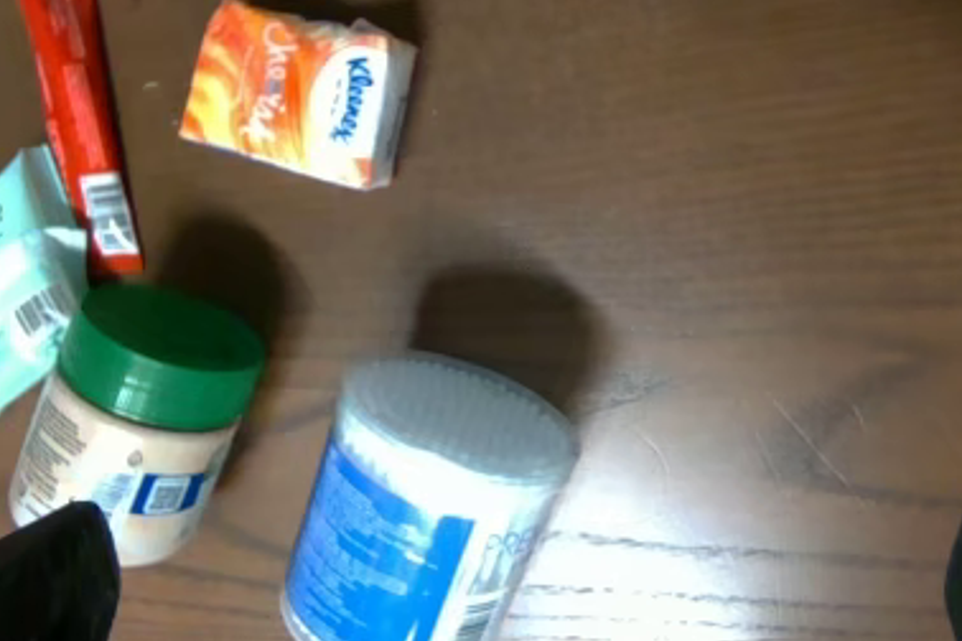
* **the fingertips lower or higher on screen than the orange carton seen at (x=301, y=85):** lower
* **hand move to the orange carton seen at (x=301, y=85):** left by 2.9 inches, up by 0.6 inches and forward by 8.0 inches
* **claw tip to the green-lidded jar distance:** 8.2 inches
